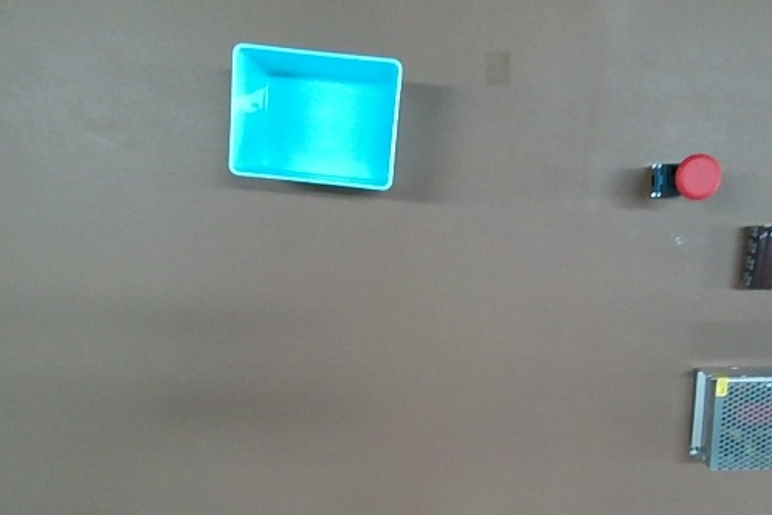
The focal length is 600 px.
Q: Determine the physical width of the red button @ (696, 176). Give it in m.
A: Probably around 0.040 m.
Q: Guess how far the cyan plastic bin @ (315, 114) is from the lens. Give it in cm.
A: 57.7 cm.
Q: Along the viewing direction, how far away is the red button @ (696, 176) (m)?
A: Roughly 0.508 m from the viewpoint.
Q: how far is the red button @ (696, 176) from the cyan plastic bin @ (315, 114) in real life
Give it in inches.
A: It comes to 13.9 in.
